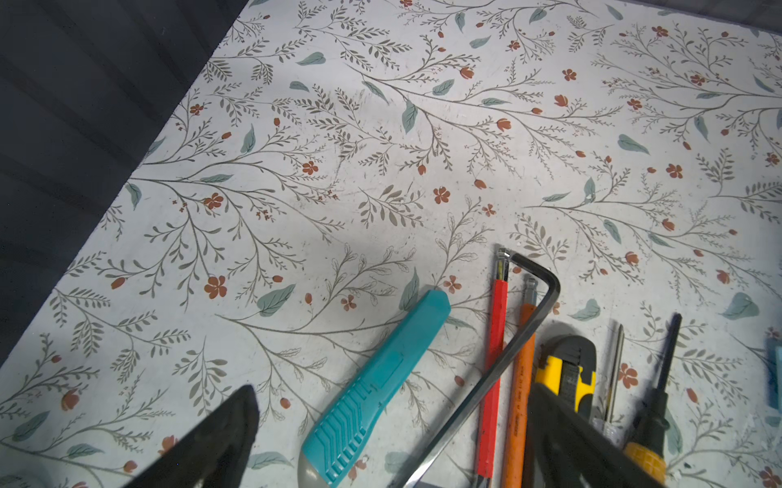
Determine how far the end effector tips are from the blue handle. My estimate: 0.121 meters.
